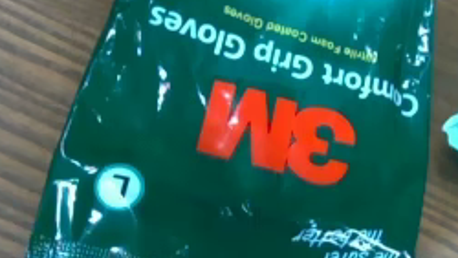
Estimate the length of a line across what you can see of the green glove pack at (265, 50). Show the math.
Real size: about 13.1 cm
Edge pixels: (107, 24), (430, 79)
Size in pixels = sqrt((430 - 107)^2 + (79 - 24)^2) = 328 px
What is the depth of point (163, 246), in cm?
20.3
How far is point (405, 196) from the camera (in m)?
0.236
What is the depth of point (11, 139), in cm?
20.4
